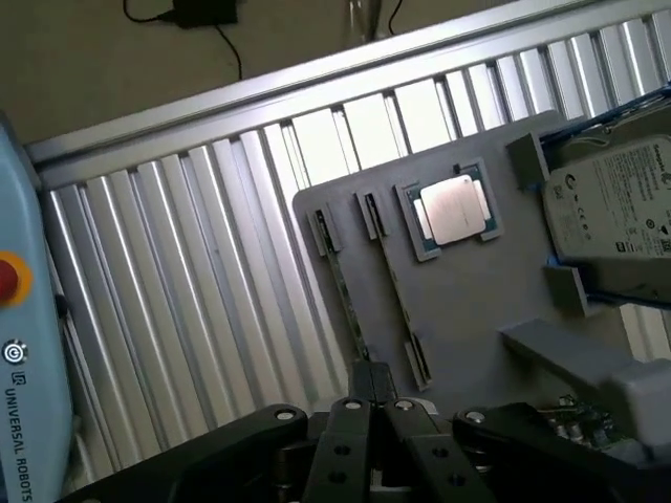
(1) Estimate the camera's range to the spot at pixel (488,45). A rough figure will do. Say it as you would aloud.
Solution: twelve inches
(2) Checking: how far is the spot at pixel (427,332) from the spot at pixel (488,45)? A rough figure will do. Say it as you would aloud.
Solution: nine inches
(3) As seen in the photo, which lies farther from the camera: the spot at pixel (651,430) or the grey holder plate @ (472,303)?
Solution: the grey holder plate @ (472,303)
(4) Please report the distance between the lens and the spot at pixel (307,379). A rough figure will do. Say it as you would aloud.
Solution: twelve inches
(5) Can you tell me whether the spot at pixel (137,366) or the spot at pixel (600,220) is closer to the camera?
Solution: the spot at pixel (600,220)
